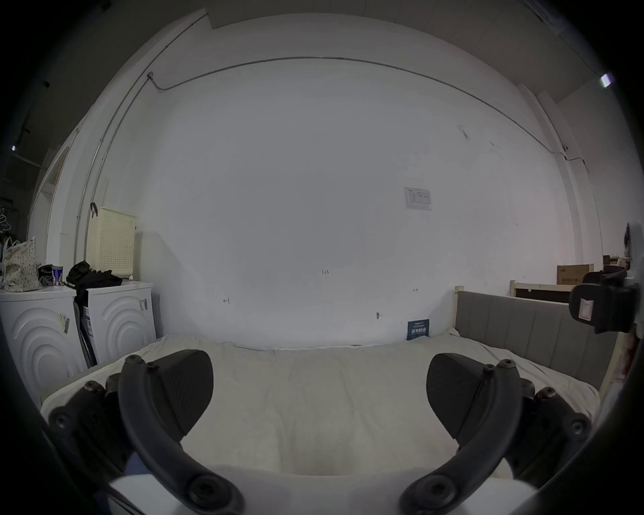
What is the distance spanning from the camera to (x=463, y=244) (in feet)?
4.050

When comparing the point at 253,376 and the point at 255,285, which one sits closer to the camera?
the point at 253,376

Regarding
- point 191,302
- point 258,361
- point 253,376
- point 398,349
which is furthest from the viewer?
point 191,302

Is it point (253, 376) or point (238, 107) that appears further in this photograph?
point (238, 107)

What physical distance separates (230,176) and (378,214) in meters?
1.066

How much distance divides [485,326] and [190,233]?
78.91 inches

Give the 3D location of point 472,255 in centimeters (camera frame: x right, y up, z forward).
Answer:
(121.0, 2.4, 123.3)

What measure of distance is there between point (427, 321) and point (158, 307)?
2.042m

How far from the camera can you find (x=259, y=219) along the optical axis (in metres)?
1.180

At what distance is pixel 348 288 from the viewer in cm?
118.0

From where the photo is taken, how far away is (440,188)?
1.249 m

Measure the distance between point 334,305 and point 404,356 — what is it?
20.32 inches

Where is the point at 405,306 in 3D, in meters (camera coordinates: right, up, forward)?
(0.559, -0.326, 1.188)

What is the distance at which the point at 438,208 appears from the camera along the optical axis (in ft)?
4.066

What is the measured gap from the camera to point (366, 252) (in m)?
1.197

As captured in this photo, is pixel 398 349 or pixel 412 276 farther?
pixel 412 276

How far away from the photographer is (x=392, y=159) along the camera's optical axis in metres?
1.240

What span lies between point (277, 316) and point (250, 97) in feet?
5.988

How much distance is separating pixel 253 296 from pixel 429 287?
1191mm

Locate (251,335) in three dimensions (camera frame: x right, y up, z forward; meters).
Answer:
(-0.462, -0.502, 1.132)

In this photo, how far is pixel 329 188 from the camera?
1.208 meters

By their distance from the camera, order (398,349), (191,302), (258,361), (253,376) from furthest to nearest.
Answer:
(191,302) → (398,349) → (258,361) → (253,376)

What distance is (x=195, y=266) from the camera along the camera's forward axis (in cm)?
114.5
